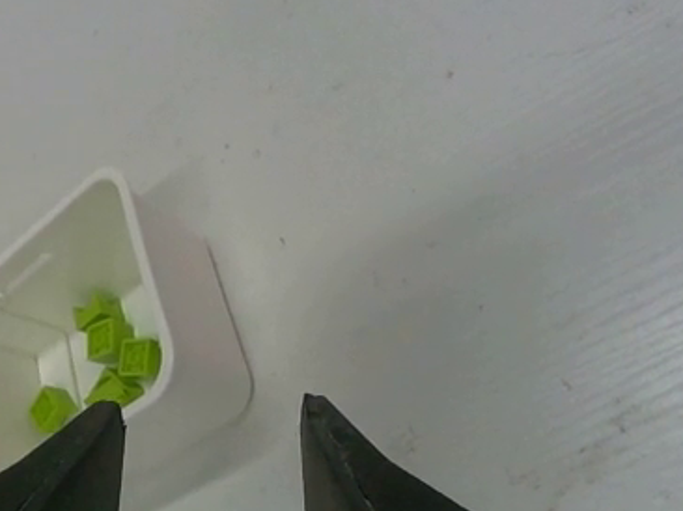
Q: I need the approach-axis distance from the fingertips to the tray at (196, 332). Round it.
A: 8 cm
